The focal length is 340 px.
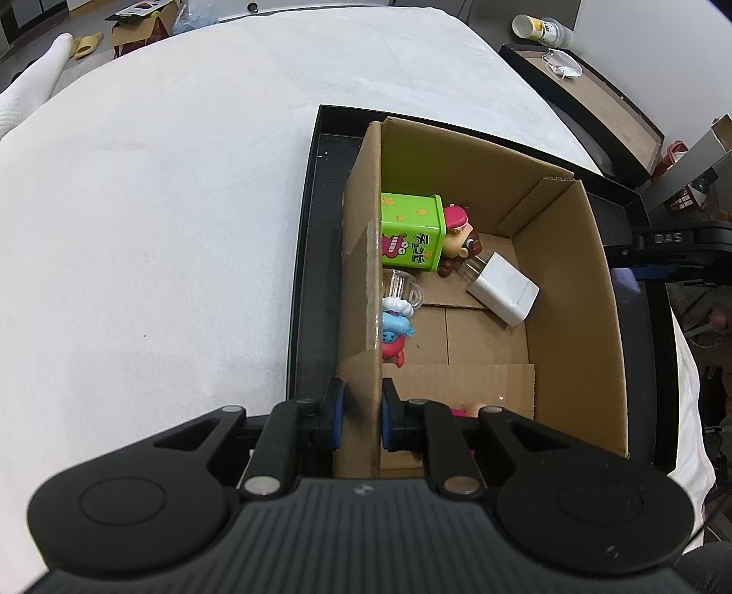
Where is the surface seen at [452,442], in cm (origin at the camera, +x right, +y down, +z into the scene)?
(2.2, 3.3, 7.7)

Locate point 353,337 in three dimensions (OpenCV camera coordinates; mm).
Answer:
(-5, 15, 155)

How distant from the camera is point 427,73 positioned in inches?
14.21

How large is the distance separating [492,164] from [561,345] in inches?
5.17

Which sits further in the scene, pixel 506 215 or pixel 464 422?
pixel 506 215

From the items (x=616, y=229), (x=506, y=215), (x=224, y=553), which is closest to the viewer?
(x=224, y=553)

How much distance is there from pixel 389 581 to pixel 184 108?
1.296 ft

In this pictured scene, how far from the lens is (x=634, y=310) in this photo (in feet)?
1.003

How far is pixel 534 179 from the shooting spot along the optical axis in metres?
0.203

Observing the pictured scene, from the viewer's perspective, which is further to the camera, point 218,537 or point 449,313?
point 449,313

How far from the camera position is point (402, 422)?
0.328ft

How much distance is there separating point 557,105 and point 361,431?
2.015ft

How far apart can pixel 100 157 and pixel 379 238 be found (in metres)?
0.317

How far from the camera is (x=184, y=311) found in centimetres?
21.7

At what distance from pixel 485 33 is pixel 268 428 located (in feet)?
2.715

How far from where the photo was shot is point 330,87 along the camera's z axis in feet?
1.047

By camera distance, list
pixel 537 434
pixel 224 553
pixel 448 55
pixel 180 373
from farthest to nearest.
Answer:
pixel 448 55 > pixel 180 373 > pixel 537 434 > pixel 224 553

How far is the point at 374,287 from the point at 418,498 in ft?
0.303

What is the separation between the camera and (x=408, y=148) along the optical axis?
0.189m

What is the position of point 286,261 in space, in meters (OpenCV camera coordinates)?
(-0.057, -0.033, 0.244)

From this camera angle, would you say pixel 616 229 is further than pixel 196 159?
Yes

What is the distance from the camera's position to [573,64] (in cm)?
50.8

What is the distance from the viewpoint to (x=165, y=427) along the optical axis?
0.620 ft
